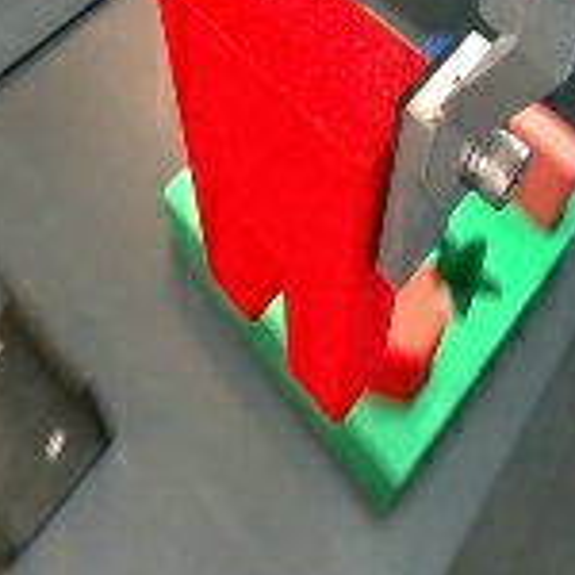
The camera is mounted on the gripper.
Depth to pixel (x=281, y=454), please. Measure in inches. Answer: Approximately 17 in.
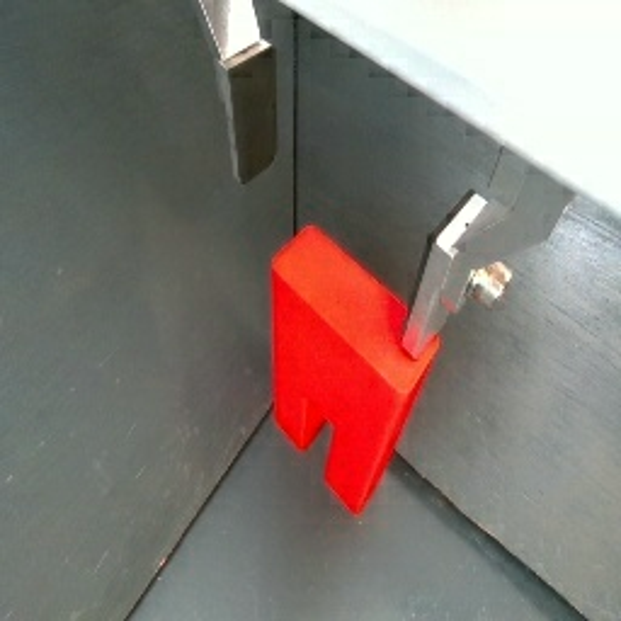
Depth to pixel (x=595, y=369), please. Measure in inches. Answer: Approximately 7 in.
